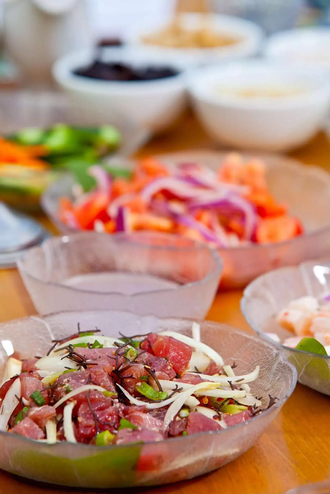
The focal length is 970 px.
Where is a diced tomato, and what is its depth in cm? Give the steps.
Location: (278, 229)
Edge pixels: (256, 233), (301, 224)
Apparent size = sqrt((301 - 256)**2 + (233 - 224)**2) = 46 px
True size ~ 4.0 cm
Distance from the camera = focal length * true size / apparent size = 970 * 4.0 / 46 = 84.3 cm
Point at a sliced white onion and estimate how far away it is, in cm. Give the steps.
Location: (88, 340)
Edge pixels: (50, 352), (124, 342)
Apparent size = sqrt((124 - 50)**2 + (352 - 342)**2) = 75 px
True size ~ 4.9 cm
Distance from the camera = focal length * true size / apparent size = 970 * 4.9 / 75 = 63.4 cm
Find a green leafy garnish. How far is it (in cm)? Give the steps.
Location: (151, 392)
Edge pixels: (137, 387), (166, 397)
Apparent size = sqrt((166 - 137)**2 + (397 - 387)**2) = 31 px
True size ~ 1.9 cm
Distance from the camera = focal length * true size / apparent size = 970 * 1.9 / 31 = 59.5 cm
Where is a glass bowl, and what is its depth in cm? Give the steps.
Location: (122, 274)
Edge pixels: (19, 270), (219, 276)
Apparent size = sqrt((219 - 19)**2 + (276 - 270)**2) = 200 px
True size ~ 16.1 cm
Distance from the camera = focal length * true size / apparent size = 970 * 16.1 / 200 = 78.1 cm
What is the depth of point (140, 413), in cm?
58.6
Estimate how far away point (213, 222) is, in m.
0.84
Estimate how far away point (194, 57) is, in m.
1.20
